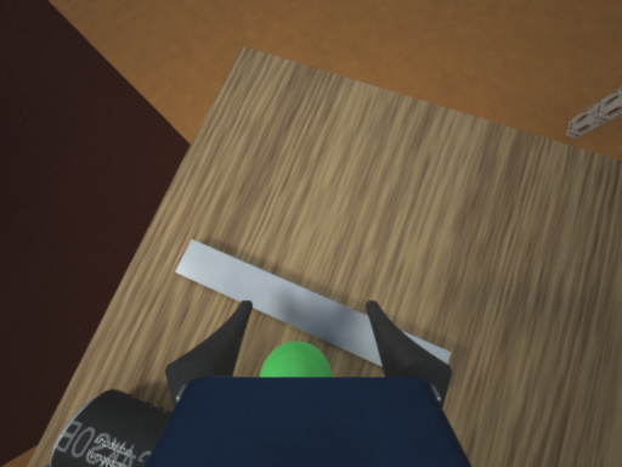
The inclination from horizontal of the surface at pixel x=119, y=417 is 61°.
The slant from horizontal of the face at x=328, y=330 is 0°.
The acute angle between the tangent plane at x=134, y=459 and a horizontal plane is 25°.
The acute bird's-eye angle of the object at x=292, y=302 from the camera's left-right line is 23°.
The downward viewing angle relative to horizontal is 80°.
